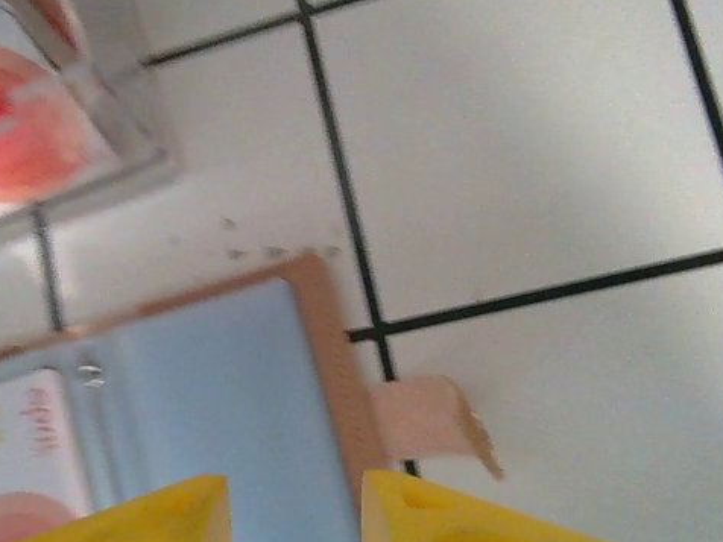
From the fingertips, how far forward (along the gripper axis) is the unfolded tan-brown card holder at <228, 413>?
About 7.2 centimeters.
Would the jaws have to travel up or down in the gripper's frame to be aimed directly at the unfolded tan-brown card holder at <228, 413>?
Down.
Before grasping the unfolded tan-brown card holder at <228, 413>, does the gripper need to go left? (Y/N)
Y
